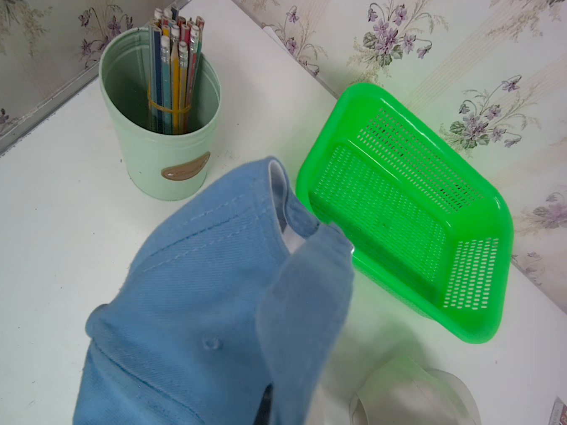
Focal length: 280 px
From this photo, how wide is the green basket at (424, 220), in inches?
Approx. 14.7 in

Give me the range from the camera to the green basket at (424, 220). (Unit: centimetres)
Approx. 54.7 cm

